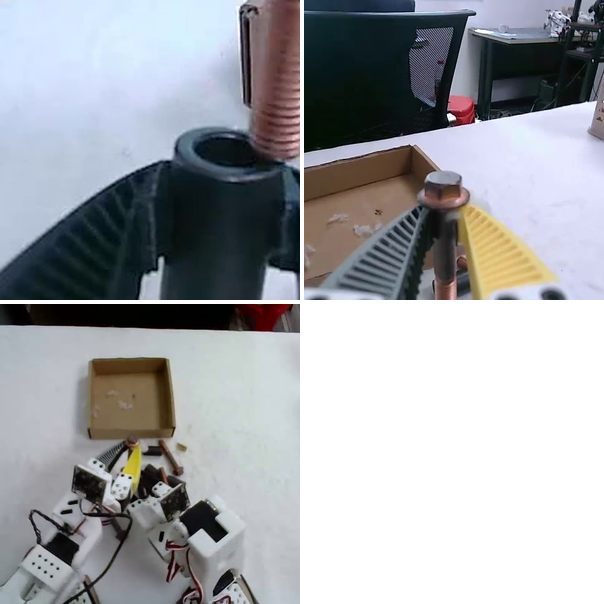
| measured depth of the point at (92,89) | 28 centimetres. |
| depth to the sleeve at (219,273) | 13 centimetres. |
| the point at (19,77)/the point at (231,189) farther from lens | The point at (19,77). |
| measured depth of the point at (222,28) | 31 centimetres. |
